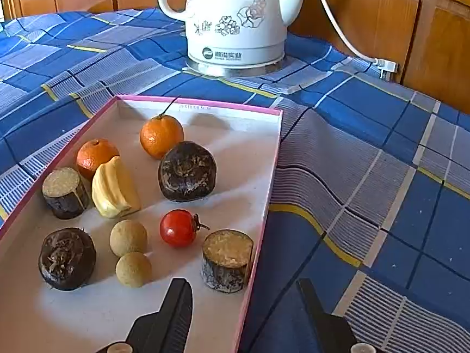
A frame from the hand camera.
Which edge of the photo, left or right, is the pink-rimmed white tray near (30,324) farther from?
Right.
Compared with the red tomato near (178,227), does the white ceramic kettle need the focus ring turned more toward minimum focus?
No.
Does a band rising from the image's bottom edge touch the white ceramic kettle before it touches the red tomato near (178,227)?
No.
Going by the picture, should the pink-rimmed white tray near (30,324) be shifted right or left to make it less off-centre?
Right.
Is it correct to say that the red tomato near (178,227) sits nearer to the camera than the white ceramic kettle?
Yes.
